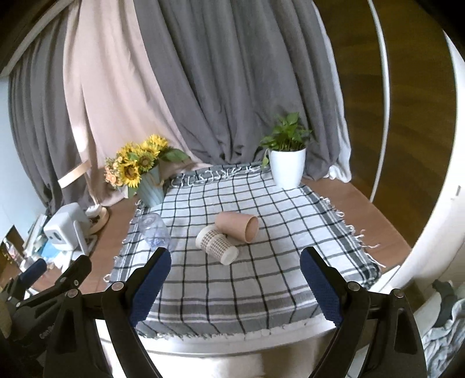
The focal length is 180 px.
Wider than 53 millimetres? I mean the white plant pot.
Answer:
Yep.
